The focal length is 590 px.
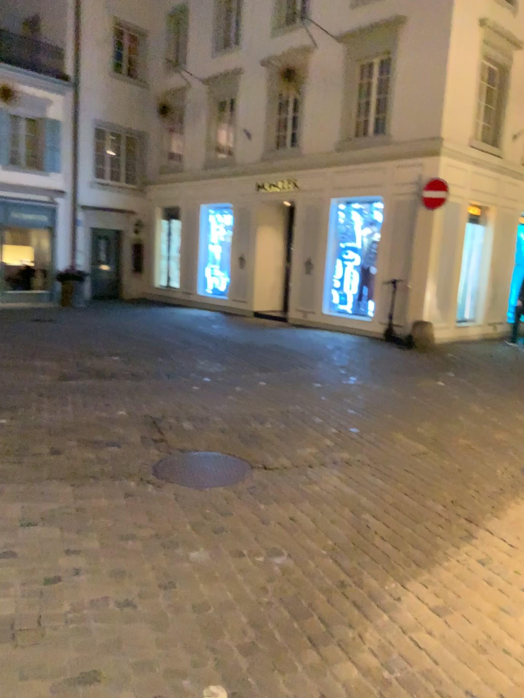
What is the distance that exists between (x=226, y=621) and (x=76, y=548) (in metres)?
0.99

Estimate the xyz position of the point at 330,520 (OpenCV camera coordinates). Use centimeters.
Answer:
(41, 107, 350)

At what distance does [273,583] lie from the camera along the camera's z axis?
9.00 feet

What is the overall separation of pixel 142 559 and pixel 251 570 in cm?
55

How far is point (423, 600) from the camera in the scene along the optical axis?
2.67 metres

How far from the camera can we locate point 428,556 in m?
3.09

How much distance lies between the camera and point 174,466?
4.32 metres

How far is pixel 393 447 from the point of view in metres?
4.93

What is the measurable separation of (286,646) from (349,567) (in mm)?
731

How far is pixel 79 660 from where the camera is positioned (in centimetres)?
217

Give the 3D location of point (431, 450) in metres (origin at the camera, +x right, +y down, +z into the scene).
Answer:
(1.42, 0.90, 4.87)

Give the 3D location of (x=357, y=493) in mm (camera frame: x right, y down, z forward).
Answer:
(650, 1025, 3938)

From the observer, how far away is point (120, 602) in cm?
253

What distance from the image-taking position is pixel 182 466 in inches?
171

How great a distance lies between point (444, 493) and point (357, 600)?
1.56 m

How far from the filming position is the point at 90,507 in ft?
11.5
